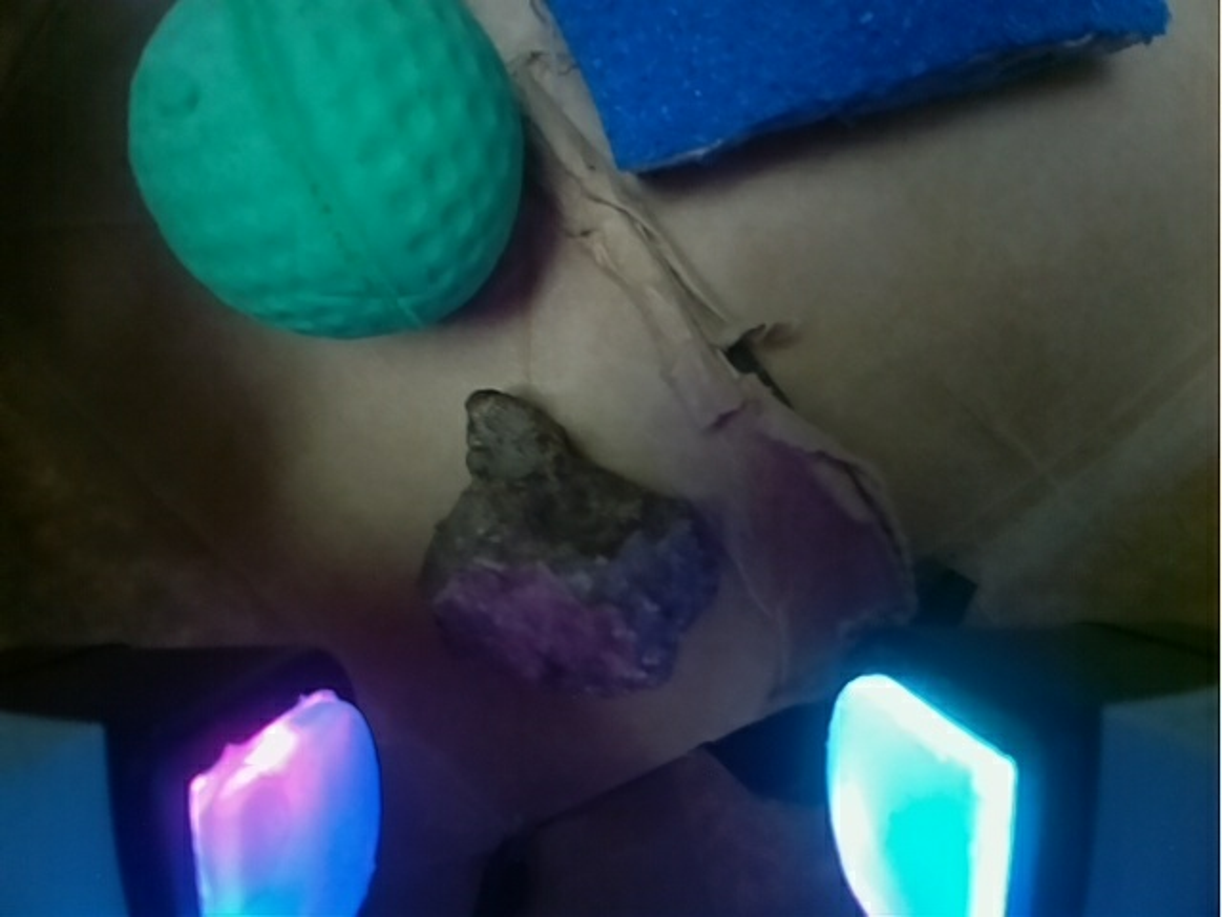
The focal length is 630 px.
- What gripper opening do I need for the rock? In m, please. Roughly is fine. Leave out the unit.
= 0.03
- What's the depth to the round textured green ball? In m, please. Roughly is fine. Leave out the unit.
= 0.05
- How far away from the viewer does the rock sit? In m, please. Roughly is fine. Leave out the unit.
= 0.07
- what is distance of the blue cloth to the camera
In m, please. Roughly is fine. Leave out the unit.
= 0.06
- Can you measure the rock near column 569, row 566 to the round textured green ball near column 327, row 161? In m, please. Roughly is fine. Leave out the unit.
= 0.04
